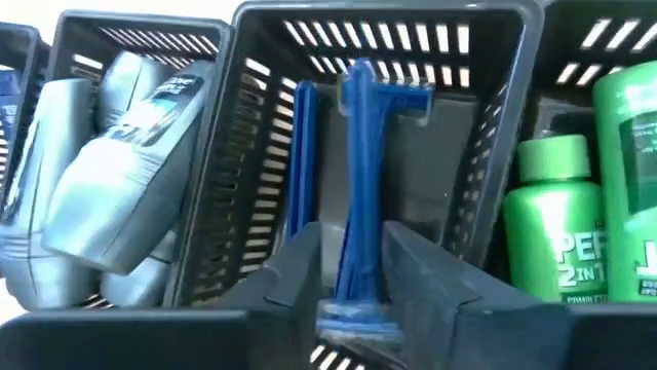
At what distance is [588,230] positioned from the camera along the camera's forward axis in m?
0.105

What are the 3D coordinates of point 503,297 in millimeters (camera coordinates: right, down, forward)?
(32, 21, 61)

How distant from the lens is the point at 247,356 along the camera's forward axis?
3.6cm

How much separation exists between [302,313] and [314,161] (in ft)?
0.383

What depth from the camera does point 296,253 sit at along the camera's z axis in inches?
3.18

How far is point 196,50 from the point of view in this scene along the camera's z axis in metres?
0.153

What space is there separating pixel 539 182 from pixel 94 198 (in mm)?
157

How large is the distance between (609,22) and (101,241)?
0.177 m

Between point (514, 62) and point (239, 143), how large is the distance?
105 millimetres

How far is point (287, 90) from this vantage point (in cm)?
16.6

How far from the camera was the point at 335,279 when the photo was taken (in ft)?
0.554

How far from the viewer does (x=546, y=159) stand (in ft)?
0.380

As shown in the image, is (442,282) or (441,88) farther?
(441,88)

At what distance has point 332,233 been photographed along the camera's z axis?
0.170m

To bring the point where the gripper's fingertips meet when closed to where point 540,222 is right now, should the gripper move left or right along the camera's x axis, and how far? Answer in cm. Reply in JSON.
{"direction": "right", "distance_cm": 6.1}

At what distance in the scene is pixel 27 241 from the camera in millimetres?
140

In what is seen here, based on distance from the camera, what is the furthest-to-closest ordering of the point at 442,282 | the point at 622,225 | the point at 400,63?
1. the point at 400,63
2. the point at 622,225
3. the point at 442,282

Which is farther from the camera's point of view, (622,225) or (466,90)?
(466,90)

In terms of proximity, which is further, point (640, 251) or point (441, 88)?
point (441, 88)

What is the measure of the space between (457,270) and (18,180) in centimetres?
17.8

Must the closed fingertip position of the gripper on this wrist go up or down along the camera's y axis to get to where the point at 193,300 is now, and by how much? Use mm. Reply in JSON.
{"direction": "down", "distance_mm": 30}

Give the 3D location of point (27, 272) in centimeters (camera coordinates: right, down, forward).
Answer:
(-12.9, 3.8, 14.2)

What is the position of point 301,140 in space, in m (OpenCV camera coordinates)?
(-0.012, -0.022, 0.162)

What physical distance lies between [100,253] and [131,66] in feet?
0.309

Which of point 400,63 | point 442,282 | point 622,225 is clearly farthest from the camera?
point 400,63

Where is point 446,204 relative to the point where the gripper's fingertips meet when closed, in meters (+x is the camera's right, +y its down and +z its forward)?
(0.043, -0.010, 0.041)

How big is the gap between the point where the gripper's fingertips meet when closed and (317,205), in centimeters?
6.7
